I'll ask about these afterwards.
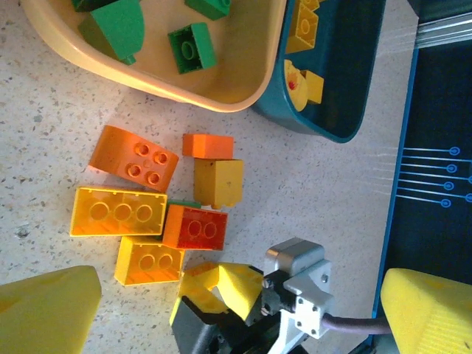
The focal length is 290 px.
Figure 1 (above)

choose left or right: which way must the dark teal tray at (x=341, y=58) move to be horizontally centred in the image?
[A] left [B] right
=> A
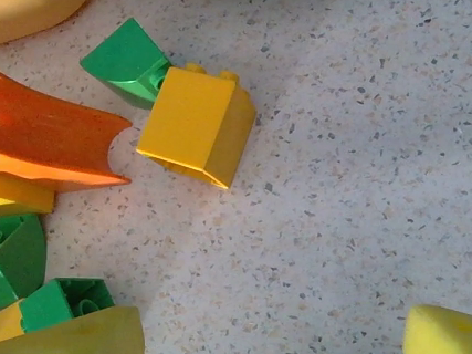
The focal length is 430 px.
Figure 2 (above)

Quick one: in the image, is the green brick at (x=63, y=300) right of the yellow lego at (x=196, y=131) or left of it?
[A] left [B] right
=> A
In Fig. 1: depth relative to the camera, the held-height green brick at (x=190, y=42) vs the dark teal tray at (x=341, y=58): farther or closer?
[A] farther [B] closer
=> B
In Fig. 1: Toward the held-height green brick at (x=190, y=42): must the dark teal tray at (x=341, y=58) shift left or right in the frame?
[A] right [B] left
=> B
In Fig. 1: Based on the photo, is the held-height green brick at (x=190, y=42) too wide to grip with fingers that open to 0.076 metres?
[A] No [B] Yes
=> A
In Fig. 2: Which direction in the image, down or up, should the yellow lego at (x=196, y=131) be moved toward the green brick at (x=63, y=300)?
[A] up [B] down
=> B
